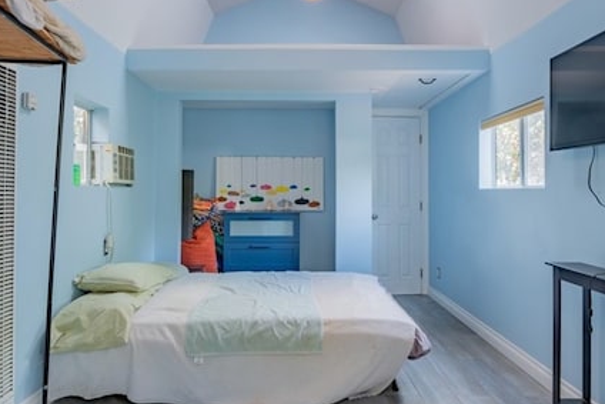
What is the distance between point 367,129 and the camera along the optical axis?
177 inches

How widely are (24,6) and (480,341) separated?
3625mm

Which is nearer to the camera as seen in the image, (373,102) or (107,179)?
(107,179)

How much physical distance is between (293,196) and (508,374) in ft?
9.63

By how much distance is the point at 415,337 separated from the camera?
256 centimetres

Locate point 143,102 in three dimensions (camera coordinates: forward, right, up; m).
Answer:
(4.01, -1.42, 0.89)

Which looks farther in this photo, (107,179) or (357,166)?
(357,166)

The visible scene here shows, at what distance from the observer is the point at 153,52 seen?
11.8ft

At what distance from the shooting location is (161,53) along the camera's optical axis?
359cm

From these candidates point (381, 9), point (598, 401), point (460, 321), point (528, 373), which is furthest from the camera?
point (381, 9)

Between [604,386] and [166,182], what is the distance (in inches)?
145

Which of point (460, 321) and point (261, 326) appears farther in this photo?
point (460, 321)

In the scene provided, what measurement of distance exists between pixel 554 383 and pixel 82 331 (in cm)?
240

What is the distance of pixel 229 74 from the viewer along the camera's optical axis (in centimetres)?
370

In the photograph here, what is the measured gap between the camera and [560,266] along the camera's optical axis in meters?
2.20

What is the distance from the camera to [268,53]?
357cm

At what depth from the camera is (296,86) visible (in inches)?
163

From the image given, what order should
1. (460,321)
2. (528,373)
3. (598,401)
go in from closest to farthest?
1. (598,401)
2. (528,373)
3. (460,321)

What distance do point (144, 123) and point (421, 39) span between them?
287 centimetres

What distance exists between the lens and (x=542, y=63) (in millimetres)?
2738

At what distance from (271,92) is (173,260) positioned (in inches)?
74.7

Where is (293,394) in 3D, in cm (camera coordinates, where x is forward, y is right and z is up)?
(245, -5, -102)

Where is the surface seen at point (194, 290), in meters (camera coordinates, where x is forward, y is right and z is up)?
(3.03, -0.72, -0.58)
